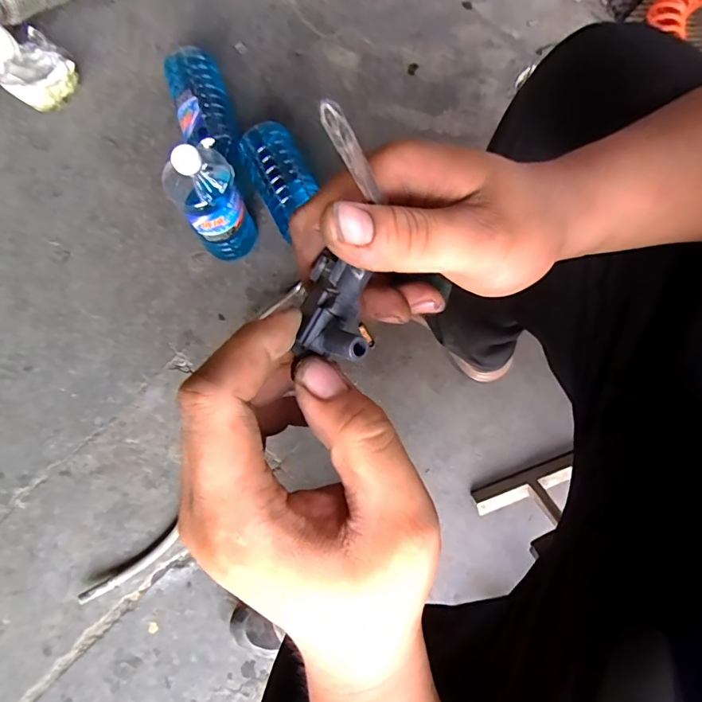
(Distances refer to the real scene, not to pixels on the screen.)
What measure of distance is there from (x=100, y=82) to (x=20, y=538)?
34.70 inches

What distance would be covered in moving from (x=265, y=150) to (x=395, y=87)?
30.8 centimetres

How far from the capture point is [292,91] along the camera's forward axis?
94.3cm

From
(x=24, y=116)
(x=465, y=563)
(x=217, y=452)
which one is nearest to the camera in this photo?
(x=217, y=452)

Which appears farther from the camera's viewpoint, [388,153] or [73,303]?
[73,303]

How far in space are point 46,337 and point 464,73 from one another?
927mm

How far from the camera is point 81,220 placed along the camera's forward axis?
2.930ft

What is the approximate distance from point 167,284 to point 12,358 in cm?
30.0

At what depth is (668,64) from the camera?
325 millimetres

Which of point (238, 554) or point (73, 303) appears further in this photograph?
point (73, 303)

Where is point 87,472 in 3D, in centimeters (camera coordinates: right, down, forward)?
(-44.0, 20.2, 78.5)

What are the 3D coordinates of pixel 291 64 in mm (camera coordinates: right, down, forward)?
(-120, -578, 952)

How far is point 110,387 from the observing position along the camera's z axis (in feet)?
2.70

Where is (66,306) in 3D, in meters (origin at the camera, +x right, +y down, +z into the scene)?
(-0.518, -0.080, 0.858)

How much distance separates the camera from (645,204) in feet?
0.77

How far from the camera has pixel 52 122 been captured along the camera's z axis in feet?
3.15

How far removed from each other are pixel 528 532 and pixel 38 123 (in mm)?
1207

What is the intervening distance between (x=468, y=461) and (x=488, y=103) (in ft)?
2.21

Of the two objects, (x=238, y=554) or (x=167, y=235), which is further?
(x=167, y=235)

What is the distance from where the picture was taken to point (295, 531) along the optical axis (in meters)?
0.15

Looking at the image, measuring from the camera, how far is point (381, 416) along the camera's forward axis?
0.549ft

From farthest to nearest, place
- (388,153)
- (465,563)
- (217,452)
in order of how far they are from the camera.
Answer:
(465,563), (388,153), (217,452)

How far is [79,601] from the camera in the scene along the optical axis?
719 millimetres
